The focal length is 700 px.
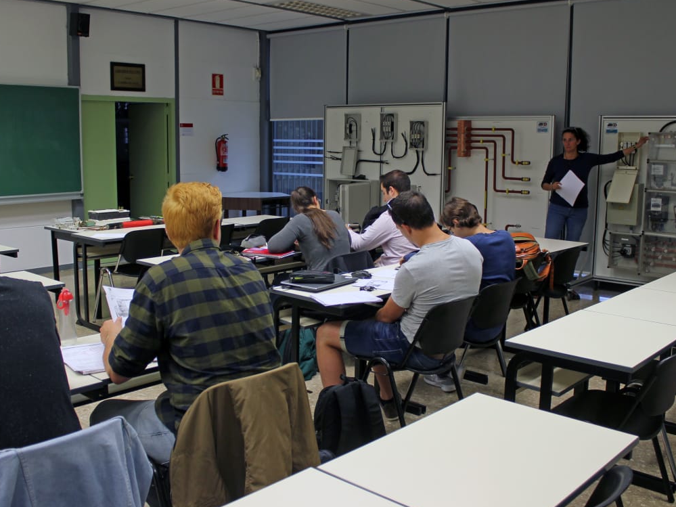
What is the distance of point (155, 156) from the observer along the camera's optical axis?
28.8 ft

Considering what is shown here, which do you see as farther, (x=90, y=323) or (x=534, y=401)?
(x=90, y=323)

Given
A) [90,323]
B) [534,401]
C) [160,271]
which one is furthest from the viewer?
[90,323]

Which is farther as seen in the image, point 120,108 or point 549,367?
point 120,108

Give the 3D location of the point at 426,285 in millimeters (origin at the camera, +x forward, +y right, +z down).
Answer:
(3282, 412, 151)

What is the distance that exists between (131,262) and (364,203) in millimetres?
3234

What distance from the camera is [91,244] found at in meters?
5.51

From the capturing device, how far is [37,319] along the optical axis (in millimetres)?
1736

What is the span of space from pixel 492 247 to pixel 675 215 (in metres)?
3.28

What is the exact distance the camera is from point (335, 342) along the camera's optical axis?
366 centimetres

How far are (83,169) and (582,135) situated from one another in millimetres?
5269

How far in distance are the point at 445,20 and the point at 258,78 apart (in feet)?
9.38

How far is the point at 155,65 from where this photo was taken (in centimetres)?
826

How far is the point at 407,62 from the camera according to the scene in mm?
8140

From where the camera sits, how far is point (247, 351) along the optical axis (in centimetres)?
209

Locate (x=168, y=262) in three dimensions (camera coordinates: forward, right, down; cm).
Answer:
(208, -50, 3)

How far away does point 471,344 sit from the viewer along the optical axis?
388cm

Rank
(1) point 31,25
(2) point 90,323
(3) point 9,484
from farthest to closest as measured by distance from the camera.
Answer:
(1) point 31,25 → (2) point 90,323 → (3) point 9,484

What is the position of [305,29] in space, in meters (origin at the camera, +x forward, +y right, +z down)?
(9.04, -0.42, -2.90)

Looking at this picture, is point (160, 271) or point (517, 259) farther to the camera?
point (517, 259)

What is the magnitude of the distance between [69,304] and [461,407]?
146cm

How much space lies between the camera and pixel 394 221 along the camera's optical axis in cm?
345

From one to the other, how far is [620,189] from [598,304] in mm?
3357
